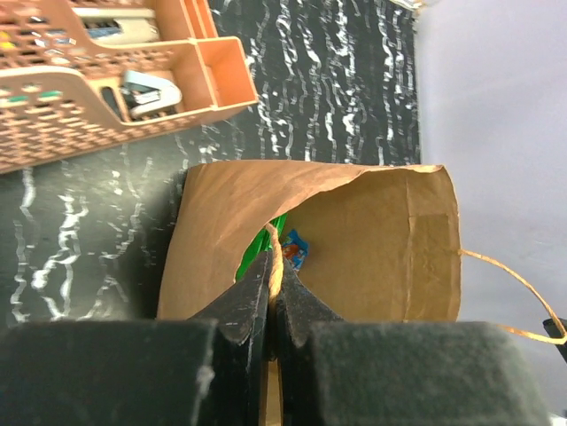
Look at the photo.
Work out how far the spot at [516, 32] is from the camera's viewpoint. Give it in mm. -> I'd estimate 686 millimeters.
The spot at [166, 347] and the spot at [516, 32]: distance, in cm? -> Just about 90.0 centimeters.
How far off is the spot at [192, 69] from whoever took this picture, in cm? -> Somewhere near 42.2 centimeters.
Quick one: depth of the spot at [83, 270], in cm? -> About 40.6 centimeters from the camera.
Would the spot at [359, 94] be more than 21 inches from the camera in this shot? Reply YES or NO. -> YES
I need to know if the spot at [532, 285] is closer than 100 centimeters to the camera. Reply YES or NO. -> YES
